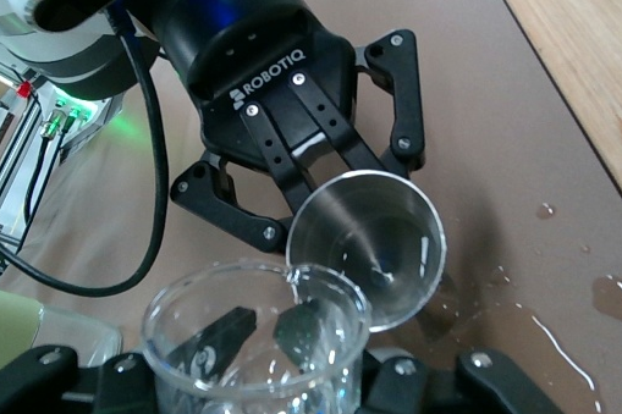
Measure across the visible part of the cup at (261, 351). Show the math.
Actual span ~ 5.1 cm
Endpoints: (143, 351), (361, 351)
Span in pixels = 361 - 143 = 218 px
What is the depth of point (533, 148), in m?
0.271
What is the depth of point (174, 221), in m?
0.512
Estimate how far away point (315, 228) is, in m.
0.194
